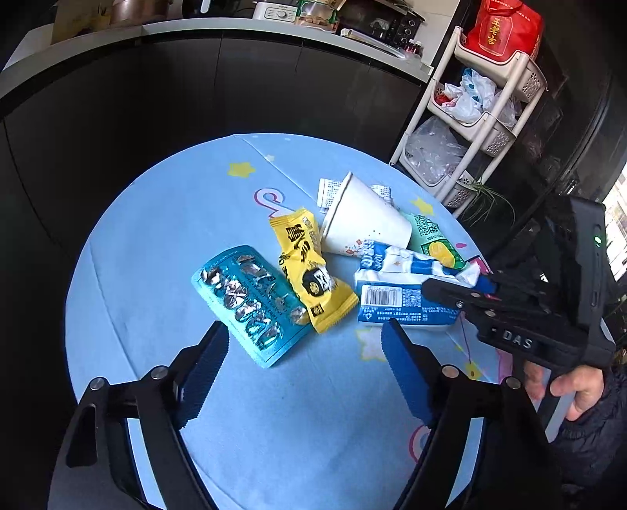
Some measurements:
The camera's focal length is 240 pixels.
Operator: Seen from the camera, which is farther off, the dark counter located at column 196, row 79 or the blue-and-white milk carton located at column 395, row 286?
Robot: dark counter
Operator: Need the farther of the yellow snack wrapper located at column 314, row 275 and the white storage rack located at column 481, row 118 from the camera.
Robot: white storage rack
Operator: How far back from the lens is the teal blister pack located at column 247, row 302? (in mm) Roughly is fine. Number only.
Robot: 182
